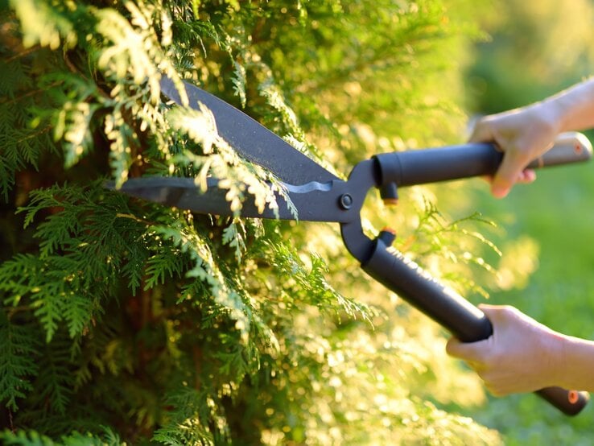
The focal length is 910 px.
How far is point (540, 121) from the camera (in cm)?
107.8
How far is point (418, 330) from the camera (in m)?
1.32
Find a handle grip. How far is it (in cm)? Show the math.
Location: (450, 311)
Opposite edges: (373, 253), (580, 409)
Span in the image = sqrt((580 - 373)**2 + (409 - 253)**2) = 259 px
Real span ~ 27.1 cm
Distance from the camera = focal length * real span / span in the image = 910 * 27.1 / 259 = 95.2 cm
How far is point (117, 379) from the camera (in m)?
1.03
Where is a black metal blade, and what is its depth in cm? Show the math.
Location: (219, 205)
Opposite edges: (108, 186), (356, 212)
Span in the image = sqrt((356 - 108)**2 + (212 - 186)**2) = 249 px
Real span ~ 22.7 cm
Distance from the camera = focal length * real span / span in the image = 910 * 22.7 / 249 = 83.0 cm
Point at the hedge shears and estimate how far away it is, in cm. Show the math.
Location: (351, 199)
Opposite edges: (161, 89), (586, 395)
Span in the image = sqrt((586 - 161)**2 + (395 - 89)**2) = 524 px
Real span ~ 53.9 cm
Distance from the camera = focal length * real span / span in the image = 910 * 53.9 / 524 = 93.6 cm
